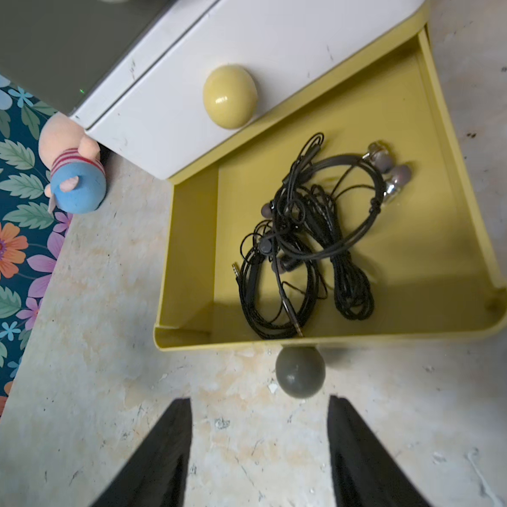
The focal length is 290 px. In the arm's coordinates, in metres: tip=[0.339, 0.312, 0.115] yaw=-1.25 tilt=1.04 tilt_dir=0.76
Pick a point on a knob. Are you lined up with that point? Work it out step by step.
Knob: at (300, 371)
Where the gripper would land, going straight down: (354, 405)
Gap right in the image ~ -0.014 m
Gap up in the image ~ 0.016 m
Image right, in the arm's axes = (cos(yaw), sin(yaw)) = (cos(-1.25), sin(-1.25)) = (0.315, -0.949)
Image up, in the arm's axes = (-sin(yaw), cos(yaw)) = (0.949, 0.315)
Move = gap right * image right + gap up * image up = -0.014 * (0.315, -0.949) + 0.016 * (0.949, 0.315) = (0.011, 0.018) m
Target = tip + move = (0.339, 0.312) + (0.011, 0.018) = (0.350, 0.330) m
Length of the move = sqrt(0.011**2 + 0.018**2) = 0.021 m
Lined up (within 0.02 m)? 0.021 >= 0.02, so no
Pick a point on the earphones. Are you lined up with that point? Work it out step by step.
Earphones: at (307, 240)
Where the gripper would land, going straight down: (354, 405)
Gap right in the image ~ -0.018 m
Gap up in the image ~ 0.104 m
Image right, in the arm's axes = (cos(yaw), sin(yaw)) = (cos(-1.25), sin(-1.25)) = (0.315, -0.949)
Image up, in the arm's axes = (-sin(yaw), cos(yaw)) = (0.949, 0.315)
Move = gap right * image right + gap up * image up = -0.018 * (0.315, -0.949) + 0.104 * (0.949, 0.315) = (0.093, 0.050) m
Target = tip + move = (0.339, 0.312) + (0.093, 0.050) = (0.432, 0.362) m
Length of the move = sqrt(0.093**2 + 0.050**2) = 0.106 m
Lined up (within 0.02 m)? 0.106 >= 0.02, so no
